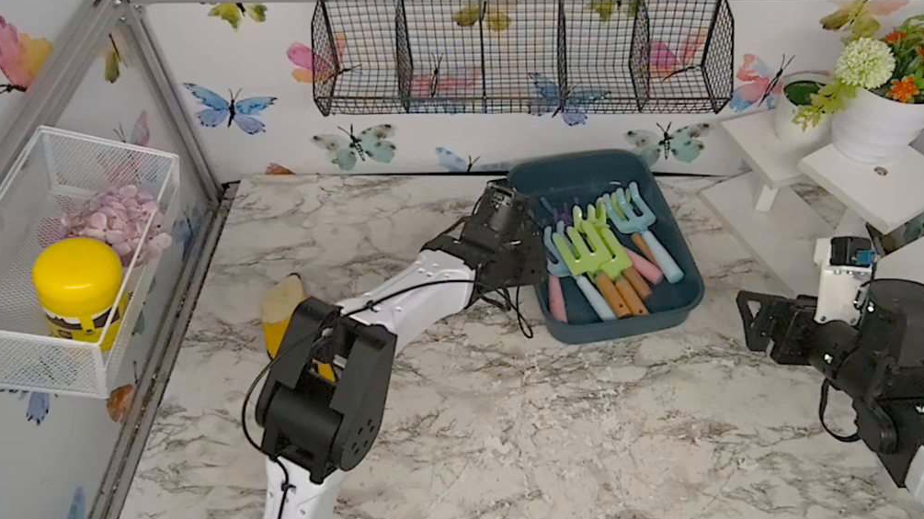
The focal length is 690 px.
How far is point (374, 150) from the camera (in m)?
1.234
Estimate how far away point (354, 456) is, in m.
0.593
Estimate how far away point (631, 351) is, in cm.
102.7
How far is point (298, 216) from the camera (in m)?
1.207
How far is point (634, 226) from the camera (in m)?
1.143
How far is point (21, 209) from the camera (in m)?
0.746
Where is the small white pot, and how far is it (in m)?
(792, 90), 1.042 m
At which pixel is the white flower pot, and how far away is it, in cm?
(877, 127), 89.4 cm
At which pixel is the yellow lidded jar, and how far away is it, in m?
(78, 278), 0.645 m
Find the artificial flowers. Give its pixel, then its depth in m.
(913, 62), 0.843 m
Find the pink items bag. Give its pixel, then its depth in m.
(129, 220), 0.705 m
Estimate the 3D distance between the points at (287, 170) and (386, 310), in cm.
73.9
